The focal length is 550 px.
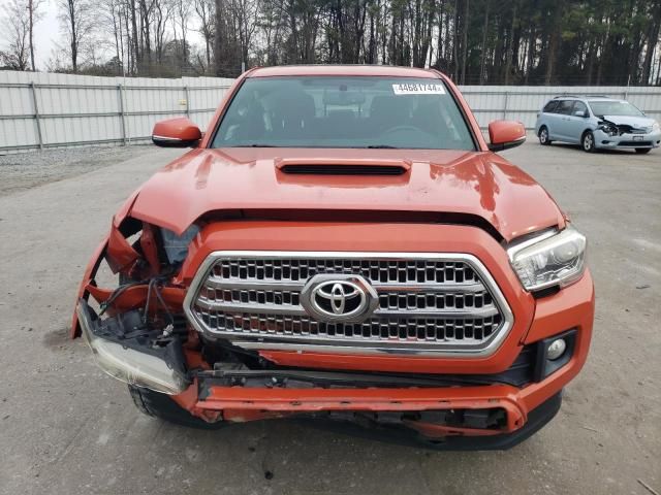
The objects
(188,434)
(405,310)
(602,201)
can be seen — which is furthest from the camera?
(602,201)

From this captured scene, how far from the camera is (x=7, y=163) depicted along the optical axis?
13.8m

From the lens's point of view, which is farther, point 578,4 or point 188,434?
point 578,4

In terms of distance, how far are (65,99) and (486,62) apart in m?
37.9

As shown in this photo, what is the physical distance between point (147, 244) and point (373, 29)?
47.2 m

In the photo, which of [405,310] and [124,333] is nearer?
[405,310]

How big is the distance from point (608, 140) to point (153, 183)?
15806 millimetres

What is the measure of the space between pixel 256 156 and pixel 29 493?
1812 millimetres

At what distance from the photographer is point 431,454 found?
2.58 metres

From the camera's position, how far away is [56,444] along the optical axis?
263cm

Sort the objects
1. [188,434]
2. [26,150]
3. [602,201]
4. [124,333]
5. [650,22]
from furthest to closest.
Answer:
1. [650,22]
2. [26,150]
3. [602,201]
4. [188,434]
5. [124,333]

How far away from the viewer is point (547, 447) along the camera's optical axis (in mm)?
2635

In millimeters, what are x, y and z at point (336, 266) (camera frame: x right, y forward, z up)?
(19, 1848, -65)

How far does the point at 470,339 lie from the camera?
1.88 meters

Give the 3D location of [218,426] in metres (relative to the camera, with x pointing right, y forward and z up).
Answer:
(-0.46, 2.25, -0.74)

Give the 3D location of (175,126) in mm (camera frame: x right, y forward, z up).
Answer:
(-1017, 3580, 794)

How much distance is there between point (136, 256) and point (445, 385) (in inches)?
54.5

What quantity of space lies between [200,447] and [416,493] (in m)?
1.04

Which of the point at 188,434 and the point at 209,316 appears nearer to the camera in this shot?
the point at 209,316

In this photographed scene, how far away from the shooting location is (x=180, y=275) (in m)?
2.05

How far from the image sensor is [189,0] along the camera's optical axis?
47.3 meters

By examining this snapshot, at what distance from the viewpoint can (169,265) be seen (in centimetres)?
240

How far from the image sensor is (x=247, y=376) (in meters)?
2.01
